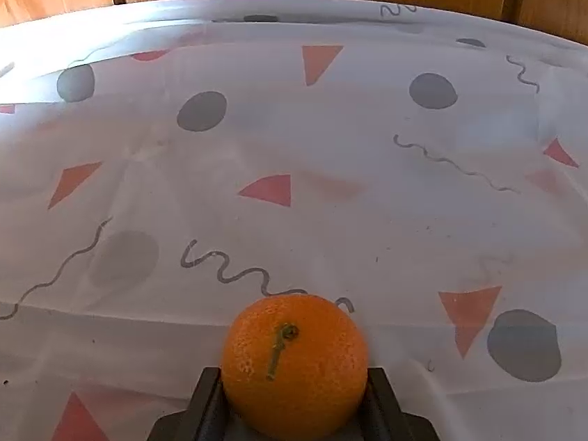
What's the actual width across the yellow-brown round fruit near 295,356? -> 37 mm
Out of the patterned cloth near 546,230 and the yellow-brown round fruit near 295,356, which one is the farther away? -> the patterned cloth
